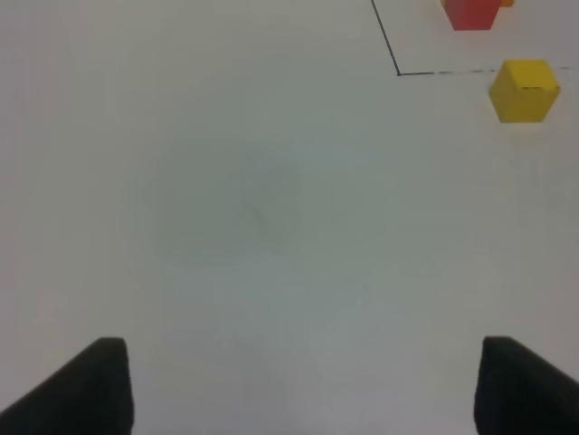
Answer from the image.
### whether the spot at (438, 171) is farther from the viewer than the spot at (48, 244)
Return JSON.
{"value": true}

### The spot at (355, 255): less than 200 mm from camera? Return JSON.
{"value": false}

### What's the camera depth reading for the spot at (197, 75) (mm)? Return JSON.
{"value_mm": 508}

